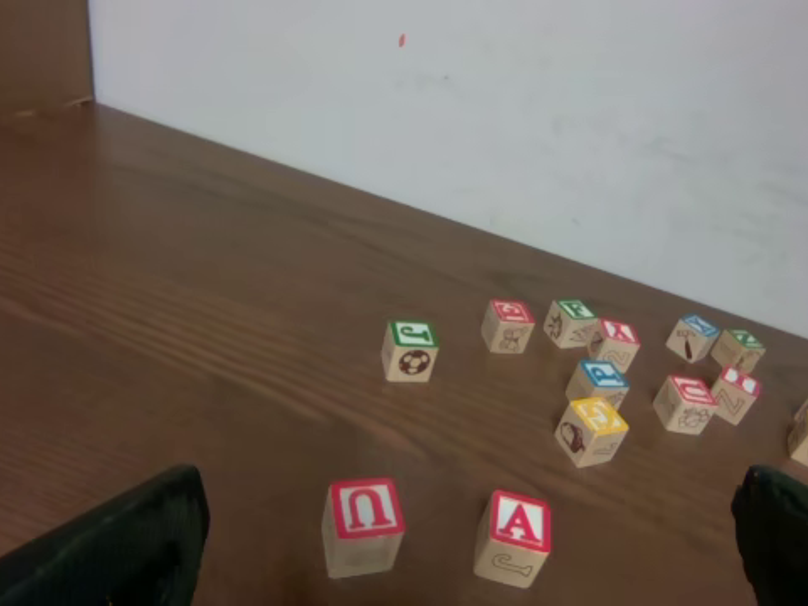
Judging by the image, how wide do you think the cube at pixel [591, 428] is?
4.3 cm

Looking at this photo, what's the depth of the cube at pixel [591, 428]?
33.5 cm

